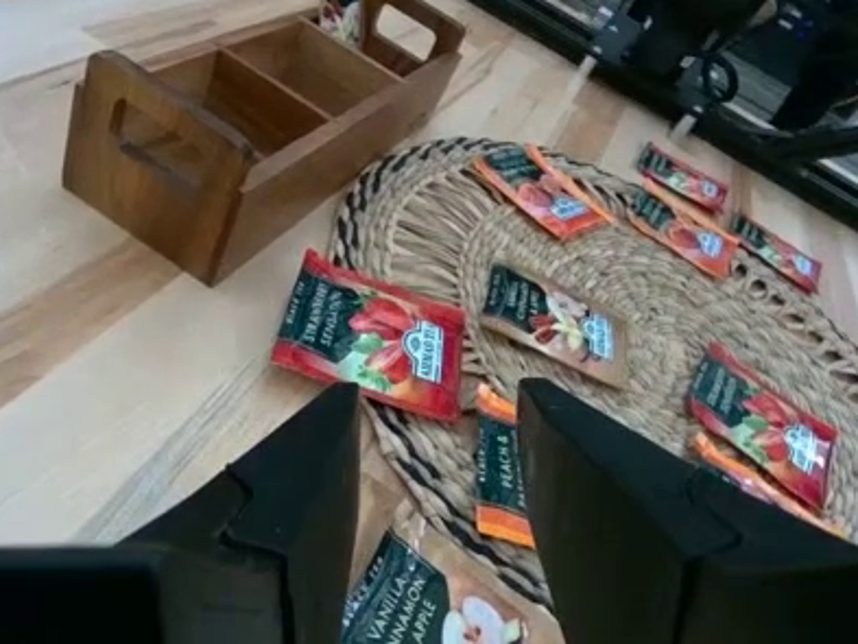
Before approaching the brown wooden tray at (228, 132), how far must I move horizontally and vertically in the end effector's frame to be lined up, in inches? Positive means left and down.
[+2.5, -0.9]
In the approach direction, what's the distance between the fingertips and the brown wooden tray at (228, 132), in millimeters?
156
